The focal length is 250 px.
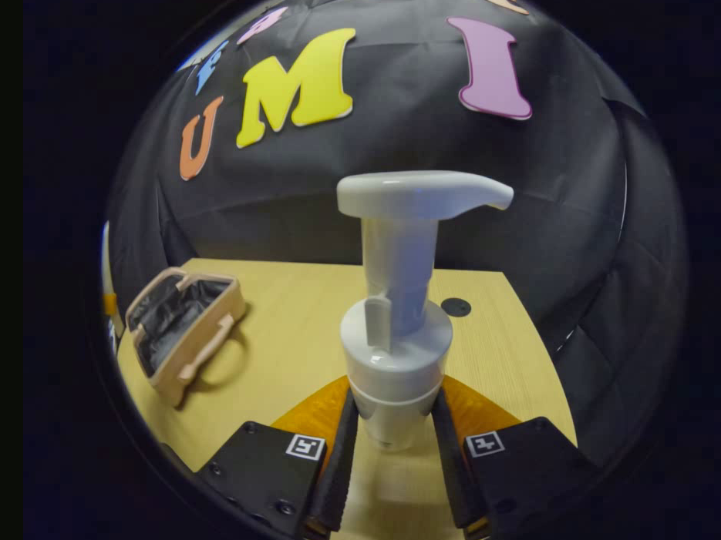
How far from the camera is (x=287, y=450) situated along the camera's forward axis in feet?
0.20

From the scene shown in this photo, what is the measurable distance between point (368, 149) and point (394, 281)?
20.55 inches

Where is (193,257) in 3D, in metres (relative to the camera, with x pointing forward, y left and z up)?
(0.832, 0.659, 0.071)

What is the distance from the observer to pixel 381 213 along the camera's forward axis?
0.06m

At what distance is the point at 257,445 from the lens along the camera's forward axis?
6.3 cm

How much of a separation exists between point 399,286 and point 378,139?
1.709 ft

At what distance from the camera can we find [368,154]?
50.5 cm

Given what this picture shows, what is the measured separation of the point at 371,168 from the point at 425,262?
511 millimetres

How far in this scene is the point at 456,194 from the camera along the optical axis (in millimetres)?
61

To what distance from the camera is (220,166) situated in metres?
0.60

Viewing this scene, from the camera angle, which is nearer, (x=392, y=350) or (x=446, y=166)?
(x=392, y=350)

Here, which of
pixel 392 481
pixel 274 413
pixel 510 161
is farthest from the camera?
pixel 510 161

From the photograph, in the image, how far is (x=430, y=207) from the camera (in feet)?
0.20

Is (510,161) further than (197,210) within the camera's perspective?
No

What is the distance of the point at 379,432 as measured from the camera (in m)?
0.12

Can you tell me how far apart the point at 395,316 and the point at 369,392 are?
0.04 m

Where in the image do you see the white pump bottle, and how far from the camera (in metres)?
(397, 330), 0.084 metres

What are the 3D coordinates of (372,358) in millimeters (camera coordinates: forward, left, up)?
(85, -4, -35)
